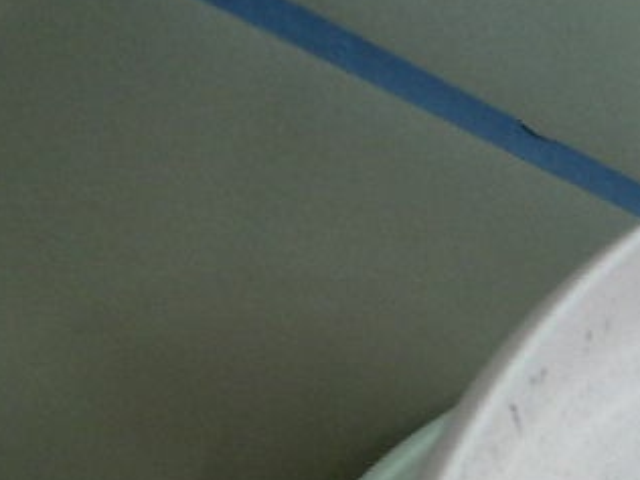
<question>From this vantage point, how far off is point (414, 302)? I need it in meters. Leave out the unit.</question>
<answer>0.257</answer>
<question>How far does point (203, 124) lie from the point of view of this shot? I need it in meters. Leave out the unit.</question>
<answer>0.225</answer>
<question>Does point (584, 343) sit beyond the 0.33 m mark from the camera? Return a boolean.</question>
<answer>False</answer>
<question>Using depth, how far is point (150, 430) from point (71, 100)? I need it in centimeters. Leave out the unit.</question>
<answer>7.9</answer>
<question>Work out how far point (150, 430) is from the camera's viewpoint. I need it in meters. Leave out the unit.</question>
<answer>0.221</answer>
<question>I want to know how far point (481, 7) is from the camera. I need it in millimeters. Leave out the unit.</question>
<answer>260</answer>
